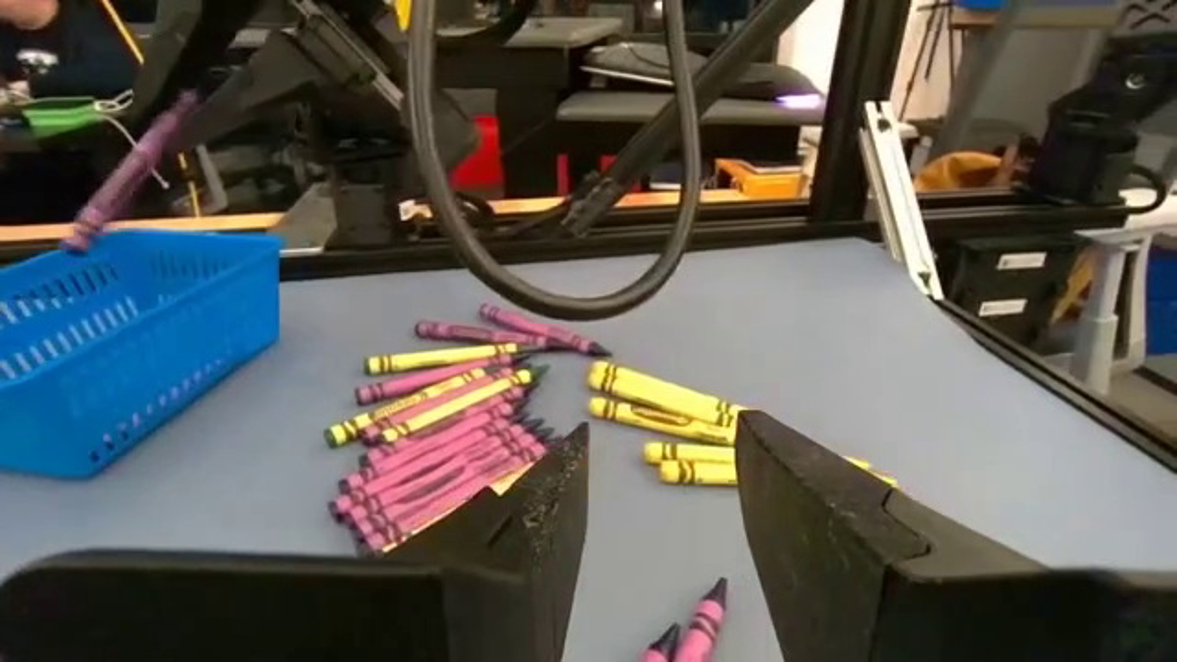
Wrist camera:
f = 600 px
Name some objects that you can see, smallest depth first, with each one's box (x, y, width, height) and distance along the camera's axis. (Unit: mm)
1. blue plastic basket: [0, 232, 280, 246], 229 mm
2. yellow crayon: [658, 460, 79, 25], 240 mm
3. yellow crayon: [644, 441, 92, 22], 248 mm
4. yellow crayon: [324, 368, 163, 79], 258 mm
5. yellow crayon: [381, 368, 162, 75], 260 mm
6. yellow crayon: [588, 397, 148, 50], 266 mm
7. yellow crayon: [588, 360, 157, 67], 293 mm
8. yellow crayon: [364, 344, 162, 31], 308 mm

